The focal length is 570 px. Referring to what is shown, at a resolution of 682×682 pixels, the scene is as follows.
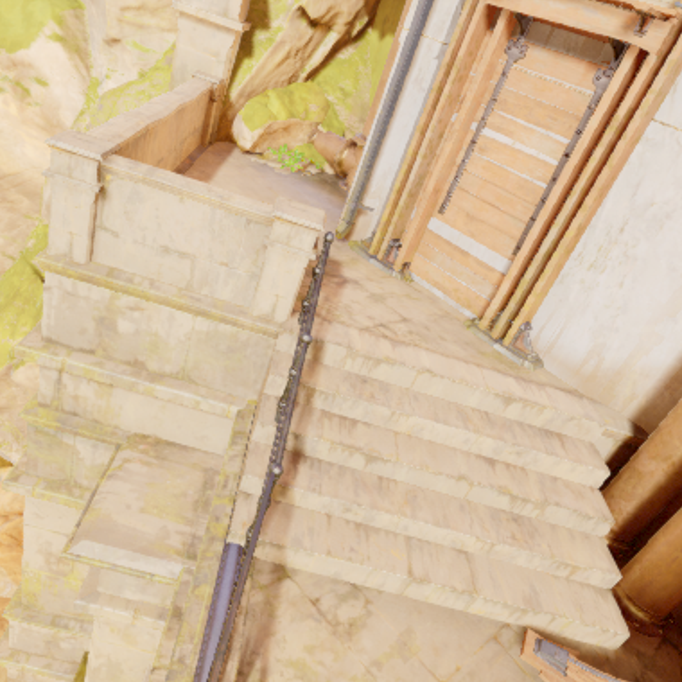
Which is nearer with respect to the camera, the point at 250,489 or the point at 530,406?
the point at 250,489

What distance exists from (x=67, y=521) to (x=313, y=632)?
14.9 ft

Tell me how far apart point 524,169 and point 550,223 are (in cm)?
72

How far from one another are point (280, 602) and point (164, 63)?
1029 centimetres

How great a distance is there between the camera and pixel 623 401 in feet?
21.8

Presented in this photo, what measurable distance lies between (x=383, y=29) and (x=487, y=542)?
10241 mm

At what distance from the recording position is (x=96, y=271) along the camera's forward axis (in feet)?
18.2

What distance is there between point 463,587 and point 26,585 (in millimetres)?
6634

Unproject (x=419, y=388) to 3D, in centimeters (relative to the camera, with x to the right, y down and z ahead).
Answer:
(79, 51, 605)

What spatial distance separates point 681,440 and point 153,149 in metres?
6.72

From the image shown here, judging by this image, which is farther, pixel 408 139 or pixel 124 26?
pixel 124 26

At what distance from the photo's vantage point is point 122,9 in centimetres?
1053

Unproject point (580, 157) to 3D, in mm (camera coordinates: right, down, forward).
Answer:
(2466, -1893, 6399)

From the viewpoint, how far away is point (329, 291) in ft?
23.1

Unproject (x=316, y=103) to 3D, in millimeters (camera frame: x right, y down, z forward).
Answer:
(-530, -4579, 11533)

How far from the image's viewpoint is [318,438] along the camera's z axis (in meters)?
5.20

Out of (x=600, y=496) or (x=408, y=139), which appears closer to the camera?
(x=600, y=496)

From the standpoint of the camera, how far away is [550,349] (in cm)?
712

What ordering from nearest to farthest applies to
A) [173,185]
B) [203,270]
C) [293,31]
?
[173,185], [203,270], [293,31]

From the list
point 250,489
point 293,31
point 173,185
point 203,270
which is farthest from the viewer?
point 293,31

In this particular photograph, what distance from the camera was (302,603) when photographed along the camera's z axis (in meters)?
4.40

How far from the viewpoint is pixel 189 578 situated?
5180 millimetres

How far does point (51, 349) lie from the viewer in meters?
5.91
